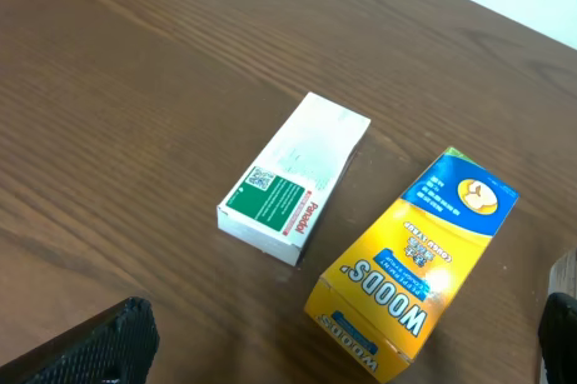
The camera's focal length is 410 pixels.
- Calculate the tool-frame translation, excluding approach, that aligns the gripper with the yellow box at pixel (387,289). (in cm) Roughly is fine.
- 2 centimetres right; 7 centimetres down.
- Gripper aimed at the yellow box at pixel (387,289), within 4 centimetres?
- no
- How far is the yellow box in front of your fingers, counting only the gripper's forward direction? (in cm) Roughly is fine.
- 8 centimetres forward.
